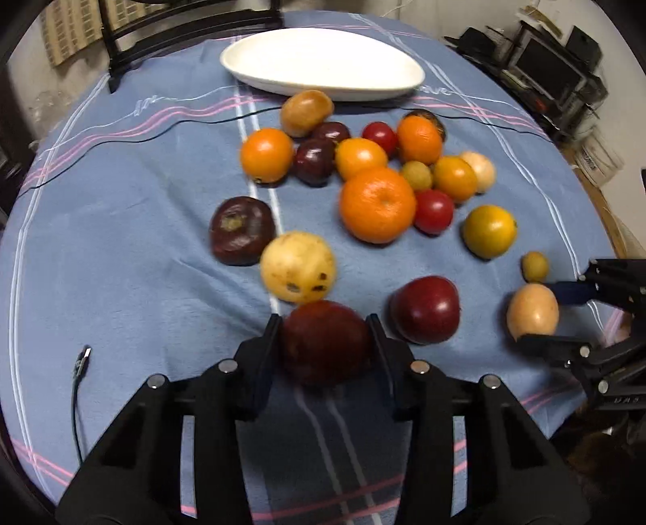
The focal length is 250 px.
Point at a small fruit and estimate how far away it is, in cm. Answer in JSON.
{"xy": [378, 203], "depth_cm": 12.8}
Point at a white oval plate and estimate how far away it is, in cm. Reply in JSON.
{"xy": [351, 66], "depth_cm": 26.2}
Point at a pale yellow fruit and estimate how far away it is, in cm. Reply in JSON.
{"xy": [483, 166], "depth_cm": 17.0}
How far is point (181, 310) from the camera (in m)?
0.120
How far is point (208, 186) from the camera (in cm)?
16.2
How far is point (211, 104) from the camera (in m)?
0.207
